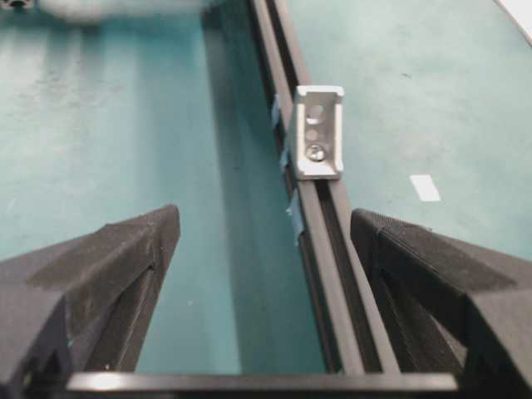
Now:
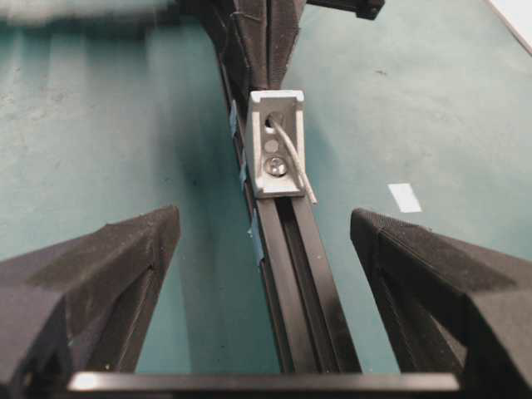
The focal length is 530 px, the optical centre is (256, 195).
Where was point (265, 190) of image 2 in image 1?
[306, 173]
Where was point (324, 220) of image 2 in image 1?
[353, 205]
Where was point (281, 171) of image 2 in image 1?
[319, 157]
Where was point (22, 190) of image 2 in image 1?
[86, 169]
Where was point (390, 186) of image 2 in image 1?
[412, 177]
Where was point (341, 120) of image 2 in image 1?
[368, 116]
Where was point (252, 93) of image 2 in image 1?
[298, 87]
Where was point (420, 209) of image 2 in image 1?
[439, 199]
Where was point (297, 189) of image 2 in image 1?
[334, 172]
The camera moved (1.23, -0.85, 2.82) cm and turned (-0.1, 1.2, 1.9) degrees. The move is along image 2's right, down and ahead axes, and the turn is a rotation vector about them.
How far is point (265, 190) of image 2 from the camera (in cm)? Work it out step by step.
Same point in image 1: (306, 173)
Lens distortion: small
Corrected for the turn = (306, 173) rotated by (0.1, -1.2, -1.9) degrees = (294, 171)
Shift in x = 294 - 265 = 29 px
Pixels from centre = 294 - 256 = 38 px
Depth = (focal length × move right - pixels from centre × move ahead) / shift = (530 × 1.23 - 38 × 2.82) / 29 = (651.9 - 107.16) / 29 = 544.74 / 29 = 18.8 cm
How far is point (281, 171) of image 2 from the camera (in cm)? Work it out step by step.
Same point in image 1: (319, 157)
Lens distortion: small
Corrected for the turn = (319, 157) rotated by (0.1, -1.2, -1.9) degrees = (306, 154)
Shift in x = 306 - 281 = 25 px
Pixels from centre = 306 - 256 = 50 px
Depth = (focal length × move right - pixels from centre × move ahead) / shift = (530 × 1.23 - 50 × 2.82) / 25 = (651.9 - 141) / 25 = 510.9 / 25 = 20.4 cm
